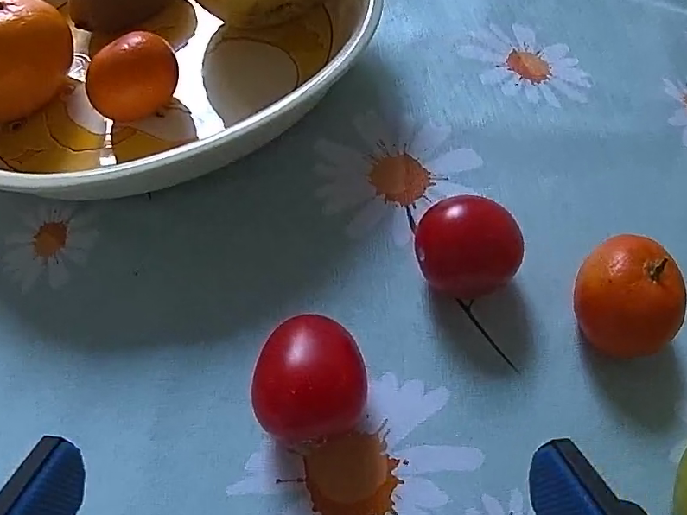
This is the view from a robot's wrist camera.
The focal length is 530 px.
Input: Perspective aside, which is smaller, the cherry tomato seen at column 308, row 392 or the orange seen at column 6, row 57?
Options: the cherry tomato | the orange
Output: the cherry tomato
Input: left or right: which way does the orange seen at column 6, row 57 go to reach the cherry tomato seen at column 308, row 392?
Options: left | right
Output: right
Input: is the orange seen at column 6, row 57 down or up from the cherry tomato seen at column 308, row 392 in the photo? one word answer
Options: down | up
Output: up
